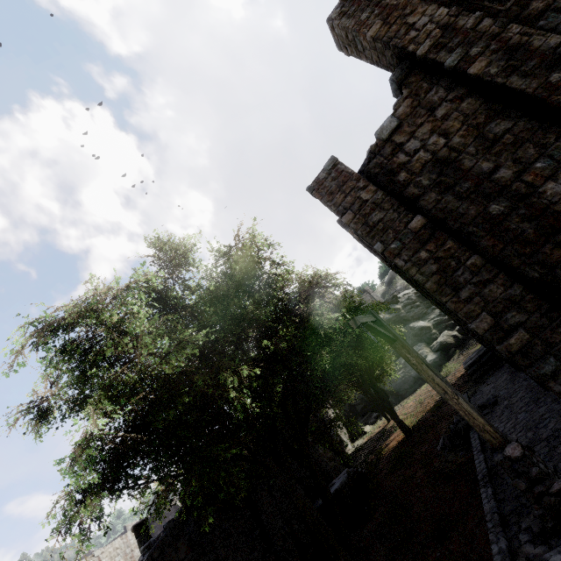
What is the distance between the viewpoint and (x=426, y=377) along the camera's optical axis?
20.3 feet

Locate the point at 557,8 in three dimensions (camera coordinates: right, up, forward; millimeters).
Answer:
(6582, 6478, 6676)

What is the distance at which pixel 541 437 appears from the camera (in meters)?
7.45

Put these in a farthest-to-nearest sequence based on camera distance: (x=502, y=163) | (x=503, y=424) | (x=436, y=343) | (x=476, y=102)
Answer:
(x=436, y=343) > (x=503, y=424) > (x=476, y=102) > (x=502, y=163)

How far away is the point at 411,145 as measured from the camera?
26.1 feet

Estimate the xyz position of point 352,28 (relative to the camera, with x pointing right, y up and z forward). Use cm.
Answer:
(238, 829, 923)

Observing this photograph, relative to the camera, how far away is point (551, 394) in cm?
902

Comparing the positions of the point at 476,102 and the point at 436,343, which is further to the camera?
the point at 436,343

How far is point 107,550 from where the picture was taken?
2384 centimetres

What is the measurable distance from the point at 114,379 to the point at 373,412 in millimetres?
33490

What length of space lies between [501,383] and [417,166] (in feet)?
41.0

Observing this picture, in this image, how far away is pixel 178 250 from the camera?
463 inches

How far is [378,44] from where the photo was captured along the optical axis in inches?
349

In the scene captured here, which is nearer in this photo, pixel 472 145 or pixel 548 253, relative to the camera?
pixel 548 253

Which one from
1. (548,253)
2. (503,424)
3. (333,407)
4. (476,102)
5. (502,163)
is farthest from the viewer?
(333,407)

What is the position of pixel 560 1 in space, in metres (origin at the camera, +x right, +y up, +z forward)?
(6.65, 6.63, 6.66)

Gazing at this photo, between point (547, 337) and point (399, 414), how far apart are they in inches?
907

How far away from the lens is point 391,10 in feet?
28.1

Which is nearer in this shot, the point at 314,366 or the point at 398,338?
the point at 398,338

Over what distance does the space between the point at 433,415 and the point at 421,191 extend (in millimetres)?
16435

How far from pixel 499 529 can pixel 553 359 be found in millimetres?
3589

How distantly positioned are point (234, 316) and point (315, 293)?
15.7 ft

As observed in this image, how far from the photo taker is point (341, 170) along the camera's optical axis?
343 inches
